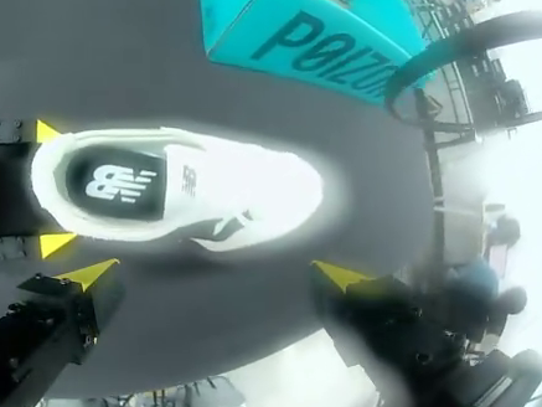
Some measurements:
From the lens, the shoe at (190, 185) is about 17.5 centimetres away.
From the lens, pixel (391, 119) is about 55.2 centimetres away.
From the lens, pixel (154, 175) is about 21.2 centimetres away.
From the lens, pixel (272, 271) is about 33.1 centimetres away.
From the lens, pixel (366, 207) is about 46.1 centimetres away.
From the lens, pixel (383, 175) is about 50.6 centimetres away.
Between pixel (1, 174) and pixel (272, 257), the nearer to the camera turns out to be pixel (1, 174).
